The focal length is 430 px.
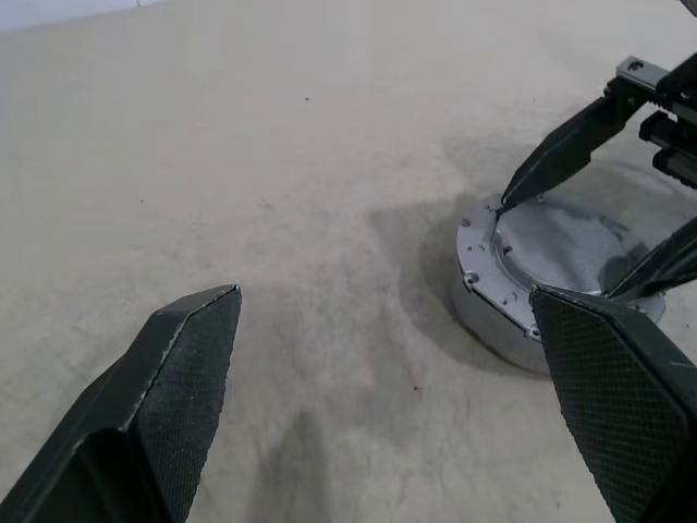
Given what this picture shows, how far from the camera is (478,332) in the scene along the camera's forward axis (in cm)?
19.8

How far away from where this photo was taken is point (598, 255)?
188mm

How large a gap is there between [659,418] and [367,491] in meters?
0.124

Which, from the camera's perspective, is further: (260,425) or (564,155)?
(564,155)

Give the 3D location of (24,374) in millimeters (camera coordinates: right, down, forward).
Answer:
(-151, 51, 195)

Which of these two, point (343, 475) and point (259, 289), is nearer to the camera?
point (343, 475)

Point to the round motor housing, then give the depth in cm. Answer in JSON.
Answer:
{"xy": [485, 311], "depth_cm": 18.5}

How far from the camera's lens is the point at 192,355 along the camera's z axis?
0.075 meters

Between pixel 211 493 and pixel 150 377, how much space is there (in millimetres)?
122

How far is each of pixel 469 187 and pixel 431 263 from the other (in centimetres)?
7.6

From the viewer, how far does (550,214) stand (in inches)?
8.14

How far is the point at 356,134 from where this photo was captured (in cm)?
33.3

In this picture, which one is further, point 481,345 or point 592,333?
point 481,345

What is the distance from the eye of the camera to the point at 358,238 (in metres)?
0.254

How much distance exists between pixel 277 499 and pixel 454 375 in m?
0.090

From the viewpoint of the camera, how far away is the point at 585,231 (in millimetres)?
198

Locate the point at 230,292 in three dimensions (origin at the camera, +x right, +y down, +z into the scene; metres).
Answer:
(-0.028, 0.007, 0.099)

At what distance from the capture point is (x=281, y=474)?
165mm
